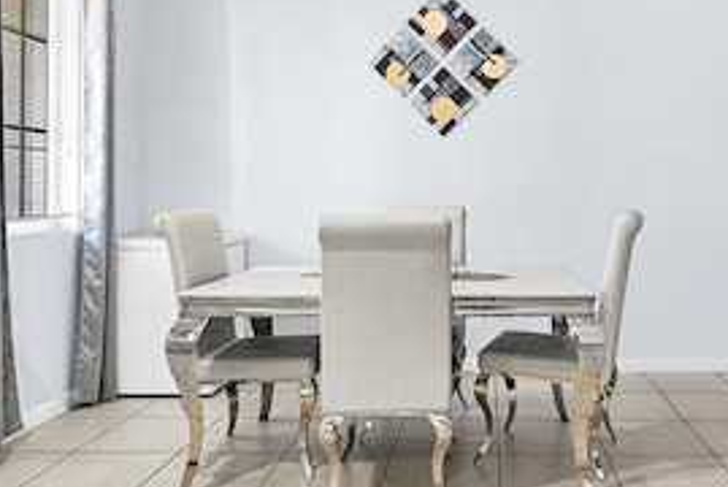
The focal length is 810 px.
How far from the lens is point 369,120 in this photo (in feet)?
16.3

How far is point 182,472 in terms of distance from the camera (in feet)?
11.0

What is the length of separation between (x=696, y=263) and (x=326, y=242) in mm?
2972

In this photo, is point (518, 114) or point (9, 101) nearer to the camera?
point (9, 101)

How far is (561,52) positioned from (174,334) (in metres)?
2.96

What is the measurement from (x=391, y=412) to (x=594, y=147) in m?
2.66

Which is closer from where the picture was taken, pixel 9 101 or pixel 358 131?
pixel 9 101

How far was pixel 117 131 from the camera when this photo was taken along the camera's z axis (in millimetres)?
4847

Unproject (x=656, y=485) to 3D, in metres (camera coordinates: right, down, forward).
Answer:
(1.10, 0.90, 2.97)

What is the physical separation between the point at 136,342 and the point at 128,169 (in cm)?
107

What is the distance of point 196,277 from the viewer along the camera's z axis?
3451 mm

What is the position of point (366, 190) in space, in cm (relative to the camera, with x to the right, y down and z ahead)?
(4, -33, 501)

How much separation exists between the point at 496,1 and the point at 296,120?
1425 mm

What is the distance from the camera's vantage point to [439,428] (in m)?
2.77

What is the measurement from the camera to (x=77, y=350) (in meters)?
4.43

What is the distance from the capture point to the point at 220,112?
16.8ft

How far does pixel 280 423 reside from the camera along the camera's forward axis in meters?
4.07

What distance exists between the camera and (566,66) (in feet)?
15.7

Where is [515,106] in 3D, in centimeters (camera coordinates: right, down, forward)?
(94, -84, 485)

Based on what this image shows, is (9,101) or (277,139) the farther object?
(277,139)

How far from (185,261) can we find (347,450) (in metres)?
1.02
